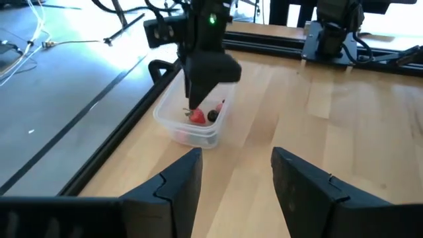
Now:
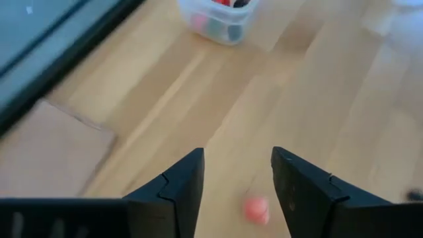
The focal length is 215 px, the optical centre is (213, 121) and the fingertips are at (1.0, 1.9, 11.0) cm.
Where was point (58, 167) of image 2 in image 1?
out of view
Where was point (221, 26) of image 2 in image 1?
[199, 138]
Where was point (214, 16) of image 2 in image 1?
[192, 133]
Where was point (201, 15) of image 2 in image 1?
[182, 133]
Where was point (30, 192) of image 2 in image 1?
out of view
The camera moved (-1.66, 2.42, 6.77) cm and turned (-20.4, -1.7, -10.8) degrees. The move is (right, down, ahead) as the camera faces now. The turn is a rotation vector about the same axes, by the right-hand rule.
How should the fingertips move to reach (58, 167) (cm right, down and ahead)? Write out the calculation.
In image 1: out of view, so can't triangulate
Depth ~ 24.8 cm
Right of the camera ~ -18.1 cm
Down from the camera ~ 5.4 cm
Offset = (right, down, depth) - fingertips = (-18.1, 5.4, 24.8) - (1.0, 1.9, 11.0) = (-19.1, 3.5, 13.8) cm
Between the fingers? no
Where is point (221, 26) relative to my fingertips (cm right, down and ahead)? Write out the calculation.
In image 1: (199, 138)
Lens distortion: small
With the camera's turn undone = (199, 138) rotated by (20.4, 1.7, 10.8) degrees = (209, 58)
Disparity in y = 58 - 26 = 32 px
Pixels from centre = 58 - 121 = -63 px
Depth = (focal length * move down - pixels from centre * move ahead) / disparity = (215 * 2.42 - (-63) * 6.77) / 32 = (520.3 - (-426.51)) / 32 = 946.81 / 32 = 29.6 cm
Right of the camera = (x - centre x) * depth / focal length = (221 - 213) * 29.6 / 215 = 1.1 cm
Down from the camera = (y - centre y) * depth / focal length = (26 - 121) * 29.6 / 215 = -13.1 cm
Offset = (right, down, depth) - fingertips = (1.1, -13.1, 29.6) - (1.0, 1.9, 11.0) = (0.1, -15.0, 18.6) cm
Between the fingers? no
